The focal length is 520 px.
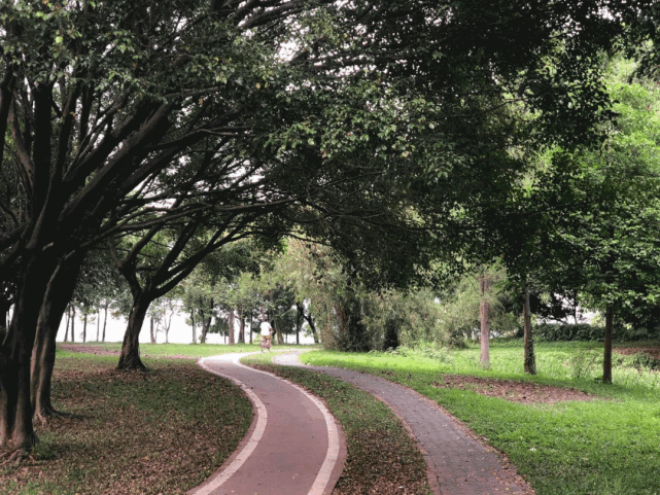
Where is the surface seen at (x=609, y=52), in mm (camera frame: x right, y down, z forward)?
(4391, -3062, 8211)

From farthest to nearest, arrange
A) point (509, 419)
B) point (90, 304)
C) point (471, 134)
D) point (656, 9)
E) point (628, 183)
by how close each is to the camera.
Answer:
point (90, 304)
point (628, 183)
point (509, 419)
point (471, 134)
point (656, 9)

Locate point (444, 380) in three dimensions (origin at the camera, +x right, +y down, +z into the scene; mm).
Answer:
(3645, 4236, 16641)

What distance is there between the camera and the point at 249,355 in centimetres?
2820

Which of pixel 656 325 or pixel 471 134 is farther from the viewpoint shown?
pixel 656 325

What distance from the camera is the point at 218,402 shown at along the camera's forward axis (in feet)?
40.2

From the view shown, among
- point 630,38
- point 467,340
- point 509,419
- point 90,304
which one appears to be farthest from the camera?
point 467,340

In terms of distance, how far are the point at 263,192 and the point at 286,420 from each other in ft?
16.5

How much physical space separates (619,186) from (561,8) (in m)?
8.50

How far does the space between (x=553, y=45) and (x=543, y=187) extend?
3.12m

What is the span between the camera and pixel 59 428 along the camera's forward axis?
31.7 feet

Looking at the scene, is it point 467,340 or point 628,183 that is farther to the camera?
point 467,340

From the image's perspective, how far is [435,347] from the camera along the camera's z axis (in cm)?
2872

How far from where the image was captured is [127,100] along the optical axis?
8312 mm

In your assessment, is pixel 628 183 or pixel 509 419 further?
pixel 628 183

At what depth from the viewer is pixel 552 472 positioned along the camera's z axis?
24.5ft

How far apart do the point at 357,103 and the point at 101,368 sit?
15999 mm

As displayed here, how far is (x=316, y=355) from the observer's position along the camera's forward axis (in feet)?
86.4

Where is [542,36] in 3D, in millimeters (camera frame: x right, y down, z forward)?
(3196, -3181, 7863)

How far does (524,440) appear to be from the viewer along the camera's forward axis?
9.25 meters

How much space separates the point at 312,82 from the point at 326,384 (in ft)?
34.6

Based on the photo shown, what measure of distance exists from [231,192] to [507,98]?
6.42 m

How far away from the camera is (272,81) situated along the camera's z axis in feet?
21.0
